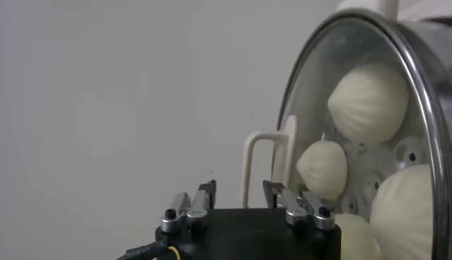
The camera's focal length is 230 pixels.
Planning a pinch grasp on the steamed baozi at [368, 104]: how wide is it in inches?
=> 2.6
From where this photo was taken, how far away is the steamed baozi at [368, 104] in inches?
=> 8.3
